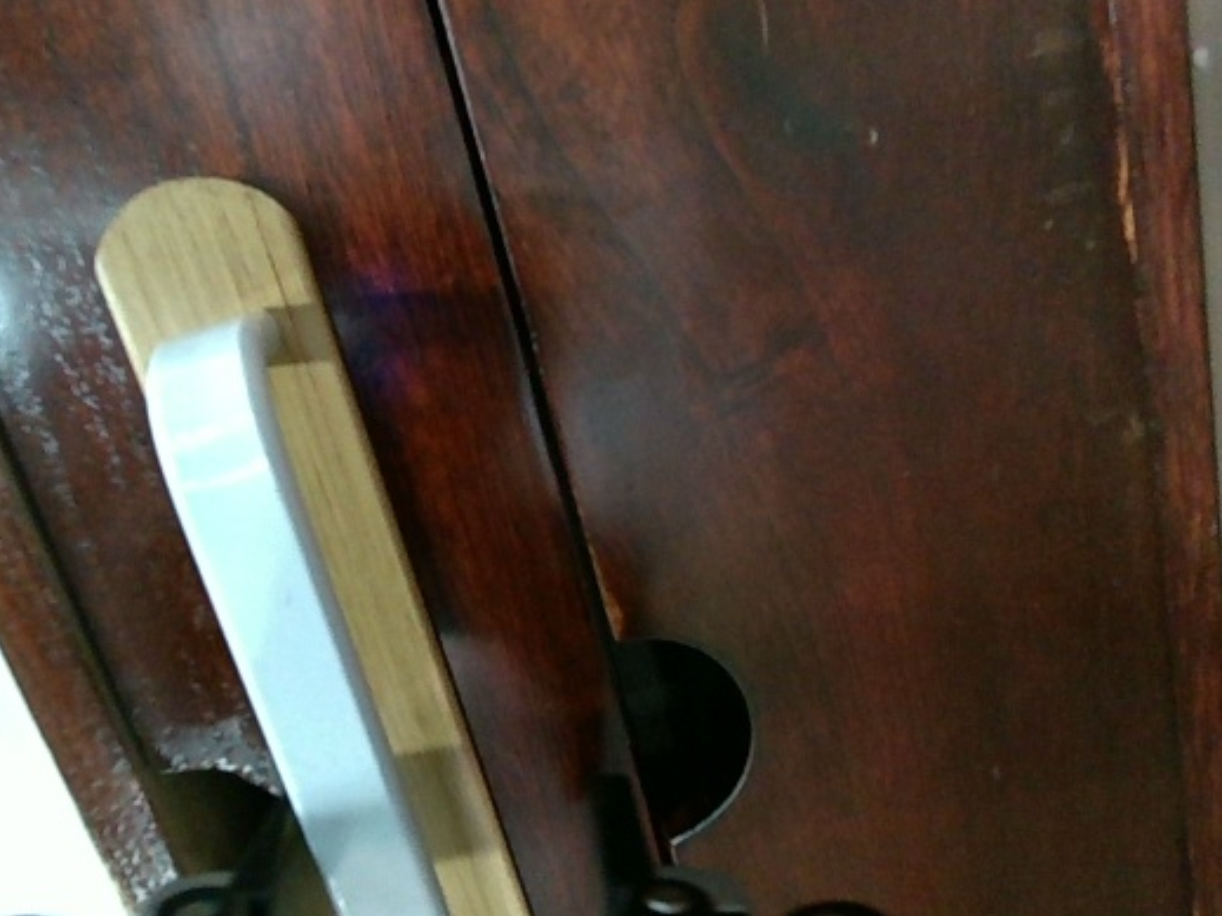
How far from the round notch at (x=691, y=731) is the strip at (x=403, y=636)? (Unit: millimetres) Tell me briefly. Around 54 mm, point to point.
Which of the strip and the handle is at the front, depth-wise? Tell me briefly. The handle is closest.
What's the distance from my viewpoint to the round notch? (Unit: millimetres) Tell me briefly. It's 160 mm away.
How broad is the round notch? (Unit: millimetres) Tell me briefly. I'd put it at 21 mm.
